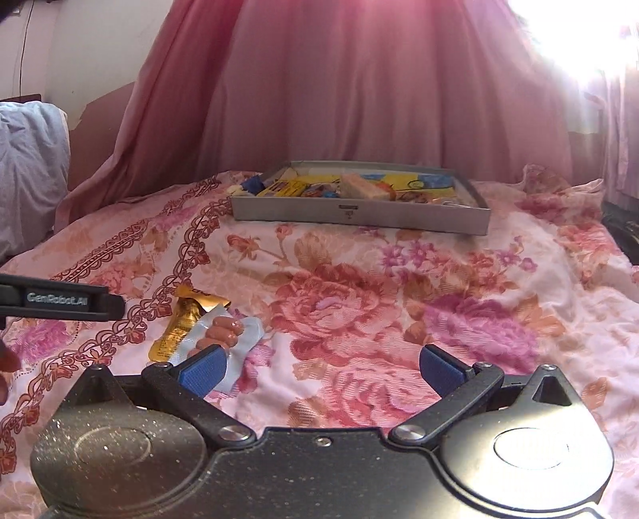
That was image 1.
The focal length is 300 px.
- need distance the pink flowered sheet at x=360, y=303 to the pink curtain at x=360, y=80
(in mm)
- 549 mm
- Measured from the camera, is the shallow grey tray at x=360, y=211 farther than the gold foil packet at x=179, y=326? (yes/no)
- Yes
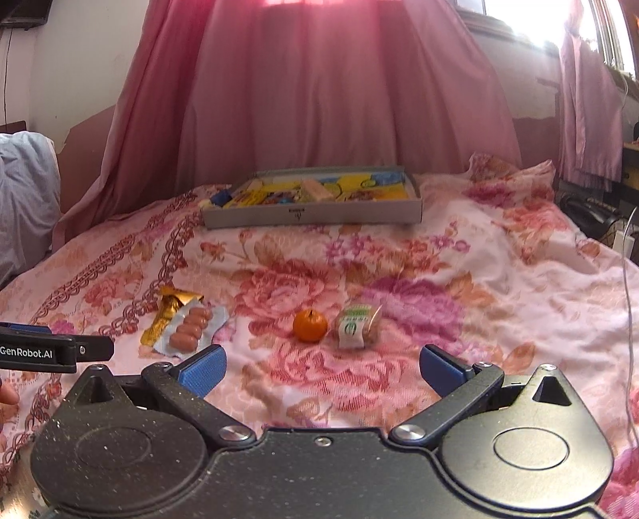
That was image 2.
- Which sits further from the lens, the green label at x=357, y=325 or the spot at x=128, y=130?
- The spot at x=128, y=130
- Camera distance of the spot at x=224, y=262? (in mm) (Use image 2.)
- 418 mm
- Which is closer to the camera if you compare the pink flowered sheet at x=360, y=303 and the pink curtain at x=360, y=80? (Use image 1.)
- The pink flowered sheet
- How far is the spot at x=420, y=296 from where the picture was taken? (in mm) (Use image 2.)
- 367 mm
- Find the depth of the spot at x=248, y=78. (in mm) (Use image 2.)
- 647 mm
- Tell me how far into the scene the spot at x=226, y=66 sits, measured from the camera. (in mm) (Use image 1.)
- 520 mm
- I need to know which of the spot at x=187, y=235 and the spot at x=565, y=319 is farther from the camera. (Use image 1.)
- The spot at x=187, y=235
